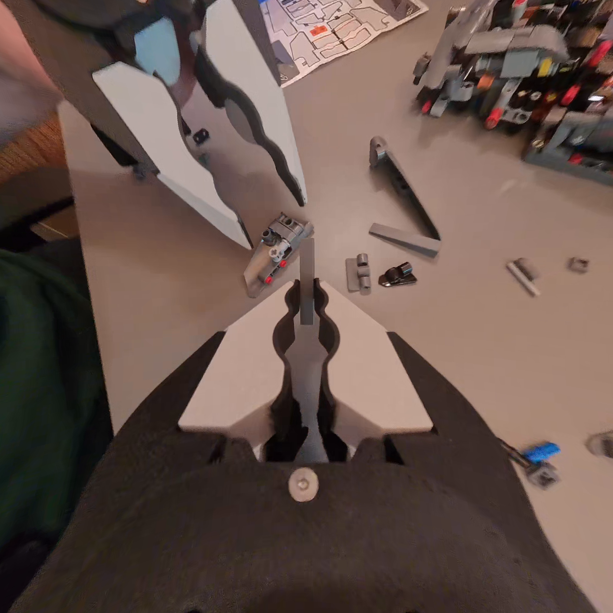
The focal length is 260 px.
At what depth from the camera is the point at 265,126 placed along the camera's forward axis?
147 millimetres

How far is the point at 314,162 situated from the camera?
0.703 feet

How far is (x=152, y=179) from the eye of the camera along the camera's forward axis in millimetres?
245

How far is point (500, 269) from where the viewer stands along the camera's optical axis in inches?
6.37

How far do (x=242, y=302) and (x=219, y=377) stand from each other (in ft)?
0.390

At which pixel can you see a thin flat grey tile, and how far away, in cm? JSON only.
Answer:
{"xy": [306, 265], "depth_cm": 14.2}

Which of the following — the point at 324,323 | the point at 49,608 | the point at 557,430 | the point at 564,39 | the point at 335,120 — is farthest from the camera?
the point at 335,120

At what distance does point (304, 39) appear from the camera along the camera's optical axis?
0.257 meters

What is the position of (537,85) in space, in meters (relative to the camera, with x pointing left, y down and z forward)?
(-0.150, -0.144, 0.167)

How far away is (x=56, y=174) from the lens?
0.375 metres

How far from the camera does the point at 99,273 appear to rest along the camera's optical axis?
0.735 ft

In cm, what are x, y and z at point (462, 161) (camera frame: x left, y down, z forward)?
(-11.4, -10.7, 18.9)

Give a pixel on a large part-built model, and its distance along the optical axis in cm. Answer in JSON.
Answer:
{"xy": [530, 66], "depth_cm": 15.4}

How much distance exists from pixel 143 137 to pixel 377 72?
8.58 inches

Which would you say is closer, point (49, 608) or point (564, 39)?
point (49, 608)

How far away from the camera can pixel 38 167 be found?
1.247 ft

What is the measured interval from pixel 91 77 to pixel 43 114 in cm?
15.3

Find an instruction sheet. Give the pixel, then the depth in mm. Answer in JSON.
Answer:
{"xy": [331, 30], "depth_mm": 256}

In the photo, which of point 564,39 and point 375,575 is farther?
point 564,39

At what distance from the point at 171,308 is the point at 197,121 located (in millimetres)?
194
